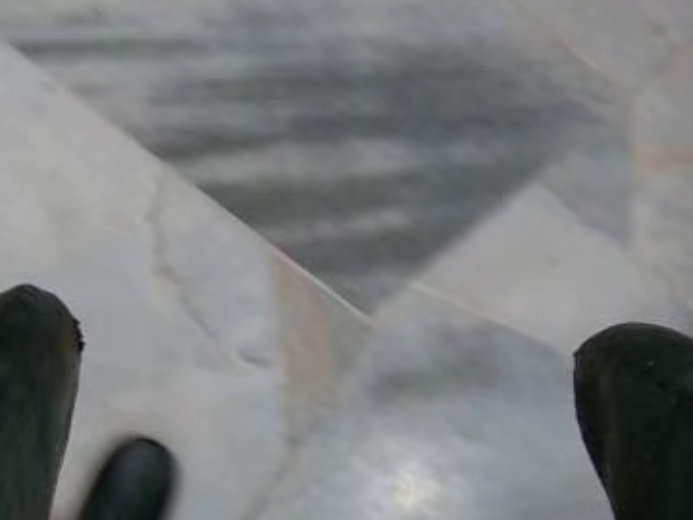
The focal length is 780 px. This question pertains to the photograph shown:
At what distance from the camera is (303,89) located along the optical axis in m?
0.699

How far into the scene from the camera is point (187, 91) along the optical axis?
26.63 inches

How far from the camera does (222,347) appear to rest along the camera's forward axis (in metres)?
0.653

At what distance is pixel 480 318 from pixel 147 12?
0.394m

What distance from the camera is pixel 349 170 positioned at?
2.292 feet

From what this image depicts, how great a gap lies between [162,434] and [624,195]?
1.534 feet

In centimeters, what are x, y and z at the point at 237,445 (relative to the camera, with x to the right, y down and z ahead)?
(-9.1, 15.5, 64.5)

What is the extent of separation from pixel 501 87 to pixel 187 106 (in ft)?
0.931

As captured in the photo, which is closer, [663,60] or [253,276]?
[253,276]

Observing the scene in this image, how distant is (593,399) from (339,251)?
59.1 cm

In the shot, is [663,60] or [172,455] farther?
[663,60]

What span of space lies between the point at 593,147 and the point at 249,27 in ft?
1.084

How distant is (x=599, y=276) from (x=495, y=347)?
119 millimetres

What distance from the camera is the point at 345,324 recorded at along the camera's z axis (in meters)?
0.679

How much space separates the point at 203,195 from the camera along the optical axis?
0.668m

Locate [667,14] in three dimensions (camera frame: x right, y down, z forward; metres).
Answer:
(0.298, -0.229, 0.790)

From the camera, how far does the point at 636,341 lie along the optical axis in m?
0.094

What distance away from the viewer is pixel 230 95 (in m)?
0.684

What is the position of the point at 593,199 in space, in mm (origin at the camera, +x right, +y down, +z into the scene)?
(223, -54, 747)

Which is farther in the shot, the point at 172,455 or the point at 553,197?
the point at 553,197

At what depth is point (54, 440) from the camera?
3.55 inches
